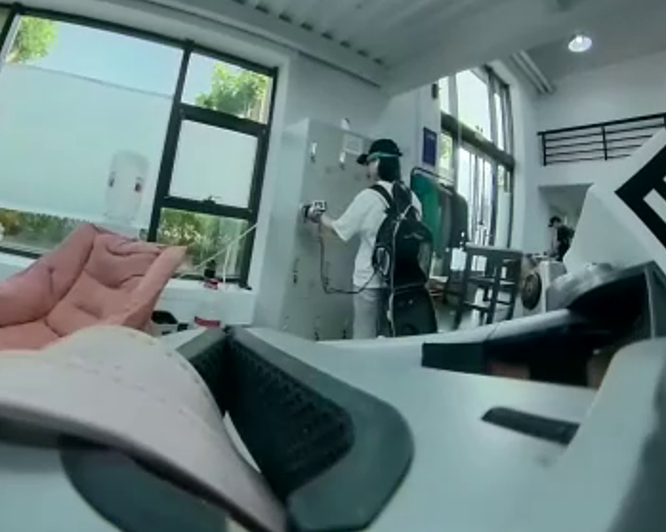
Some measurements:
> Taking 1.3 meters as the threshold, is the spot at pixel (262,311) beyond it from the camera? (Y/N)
Y
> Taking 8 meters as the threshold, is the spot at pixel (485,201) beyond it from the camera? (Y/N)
N
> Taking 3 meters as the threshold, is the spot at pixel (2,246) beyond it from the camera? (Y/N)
N
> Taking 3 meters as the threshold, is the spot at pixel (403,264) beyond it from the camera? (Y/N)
N
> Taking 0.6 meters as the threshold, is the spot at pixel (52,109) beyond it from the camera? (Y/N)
Y
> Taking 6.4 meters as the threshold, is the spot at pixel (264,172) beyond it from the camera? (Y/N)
N
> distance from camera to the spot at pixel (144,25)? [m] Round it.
1.6
